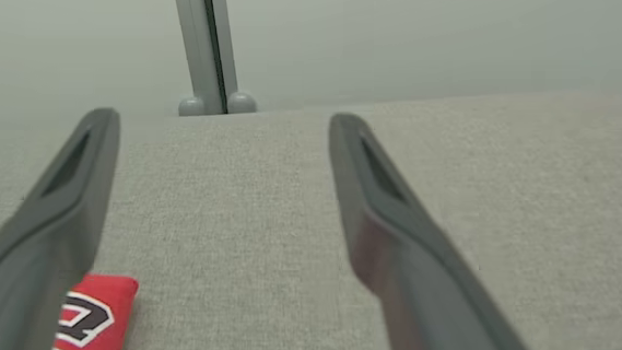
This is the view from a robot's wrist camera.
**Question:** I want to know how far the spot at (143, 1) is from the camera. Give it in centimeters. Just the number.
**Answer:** 64.8

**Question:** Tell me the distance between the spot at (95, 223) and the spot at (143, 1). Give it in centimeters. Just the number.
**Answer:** 63.4

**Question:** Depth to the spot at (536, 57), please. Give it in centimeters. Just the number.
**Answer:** 70.3

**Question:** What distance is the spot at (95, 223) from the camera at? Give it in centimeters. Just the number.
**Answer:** 8.5

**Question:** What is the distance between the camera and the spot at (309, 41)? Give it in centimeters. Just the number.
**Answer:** 68.7

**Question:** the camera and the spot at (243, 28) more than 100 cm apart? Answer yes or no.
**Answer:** no

